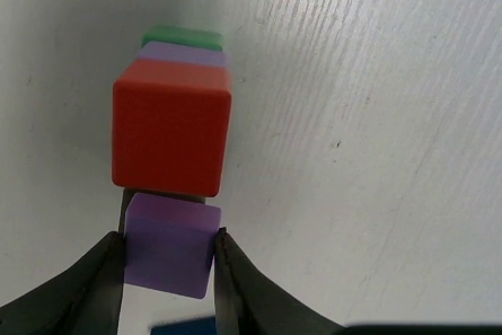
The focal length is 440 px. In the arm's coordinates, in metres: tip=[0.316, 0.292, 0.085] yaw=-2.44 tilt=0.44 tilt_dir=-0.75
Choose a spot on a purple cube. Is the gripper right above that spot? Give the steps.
Purple cube: at (169, 230)
Spot straight below the gripper: (170, 240)
Offset right in the picture: about 0.000 m
Offset up in the picture: about 0.008 m
Picture right, in the arm's axes = (cos(yaw), sin(yaw)) = (cos(-2.44), sin(-2.44)) = (-0.764, -0.645)
Picture up, in the arm's axes = (-sin(yaw), cos(yaw)) = (0.645, -0.764)
Move = offset right * picture right + offset up * picture up = 0.000 * (-0.764, -0.645) + 0.008 * (0.645, -0.764) = (0.005, -0.006) m
Target = tip + move = (0.316, 0.292) + (0.005, -0.006) = (0.321, 0.286) m
Distance to move = sqrt(0.005^2 + (-0.006)^2) = 0.008 m
Lined up (within 0.02 m)? 0.008 < 0.02, so yes
